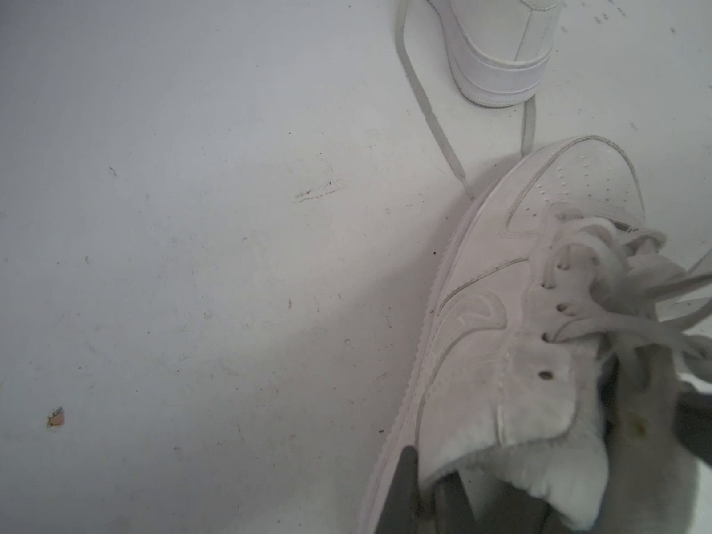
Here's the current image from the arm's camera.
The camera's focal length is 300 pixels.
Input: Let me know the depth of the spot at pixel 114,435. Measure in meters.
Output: 0.201 meters.
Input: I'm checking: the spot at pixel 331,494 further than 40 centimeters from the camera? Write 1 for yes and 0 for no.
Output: 0
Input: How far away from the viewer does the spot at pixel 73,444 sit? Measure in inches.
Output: 8.0 inches.
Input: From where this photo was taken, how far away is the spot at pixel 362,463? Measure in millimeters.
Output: 176 millimeters.
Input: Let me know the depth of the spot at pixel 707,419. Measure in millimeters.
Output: 55 millimeters.
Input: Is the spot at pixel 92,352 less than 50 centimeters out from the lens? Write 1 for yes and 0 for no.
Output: 1
